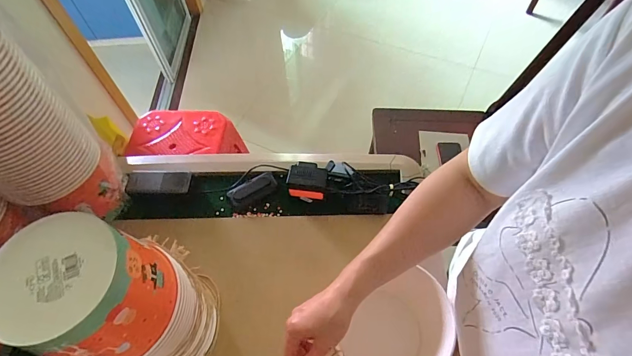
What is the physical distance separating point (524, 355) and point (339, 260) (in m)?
0.376

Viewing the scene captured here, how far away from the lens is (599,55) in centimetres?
25.3

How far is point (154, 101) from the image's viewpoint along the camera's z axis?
2.177m

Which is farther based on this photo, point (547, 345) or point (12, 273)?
point (12, 273)

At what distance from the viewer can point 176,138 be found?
103.1 cm

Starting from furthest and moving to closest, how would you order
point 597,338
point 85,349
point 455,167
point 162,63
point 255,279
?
point 162,63 → point 255,279 → point 455,167 → point 85,349 → point 597,338

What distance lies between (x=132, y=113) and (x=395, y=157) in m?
1.159

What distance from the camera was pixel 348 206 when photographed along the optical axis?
679mm

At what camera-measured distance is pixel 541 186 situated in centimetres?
29.3

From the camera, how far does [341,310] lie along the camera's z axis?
1.283ft

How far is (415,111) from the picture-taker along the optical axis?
4.013 feet

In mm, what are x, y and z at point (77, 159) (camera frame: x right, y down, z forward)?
(-394, -30, 561)

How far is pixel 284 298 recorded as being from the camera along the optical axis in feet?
2.064

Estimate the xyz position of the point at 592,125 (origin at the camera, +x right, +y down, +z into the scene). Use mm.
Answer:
(194, -37, 250)

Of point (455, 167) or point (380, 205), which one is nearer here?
point (455, 167)

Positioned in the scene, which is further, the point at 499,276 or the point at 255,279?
the point at 255,279

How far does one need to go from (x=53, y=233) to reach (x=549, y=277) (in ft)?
1.530

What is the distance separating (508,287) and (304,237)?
0.399 meters

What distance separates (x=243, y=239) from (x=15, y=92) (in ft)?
1.338

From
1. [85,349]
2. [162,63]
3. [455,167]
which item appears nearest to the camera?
[85,349]

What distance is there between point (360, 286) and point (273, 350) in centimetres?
27.3

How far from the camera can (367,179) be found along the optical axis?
691mm

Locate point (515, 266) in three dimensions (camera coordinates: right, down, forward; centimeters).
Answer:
(17.5, 7.8, 30.9)
